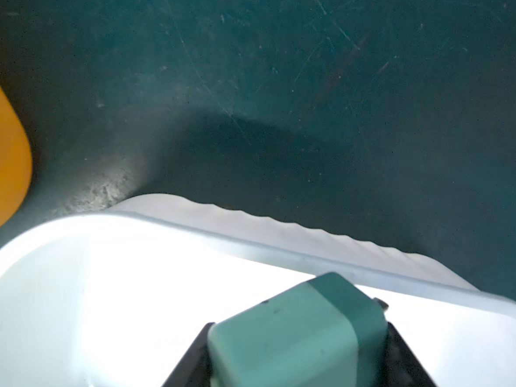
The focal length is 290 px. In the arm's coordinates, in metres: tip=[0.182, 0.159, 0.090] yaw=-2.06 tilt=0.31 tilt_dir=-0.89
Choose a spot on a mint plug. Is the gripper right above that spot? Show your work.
Mint plug: pixel (289, 365)
Spot straight below the gripper: (288, 346)
Offset right in the image ≈ -0.003 m
Offset up in the image ≈ 0.013 m, after correcting for the viewing angle (in raw pixels, the point is below the landing spot)
Image right, in the arm's axes = (cos(yaw), sin(yaw)) = (cos(-2.06), sin(-2.06)) = (-0.470, -0.883)
Image up, in the arm's axes = (-sin(yaw), cos(yaw)) = (0.883, -0.470)
Move = offset right * image right + offset up * image up = -0.003 * (-0.470, -0.883) + 0.013 * (0.883, -0.470) = (0.013, -0.003) m
Target = tip + move = (0.182, 0.159) + (0.013, -0.003) = (0.195, 0.156) m
Length of the move = sqrt(0.013^2 + (-0.003)^2) = 0.013 m
Lined up (within 0.02 m)? 0.013 < 0.02, so yes
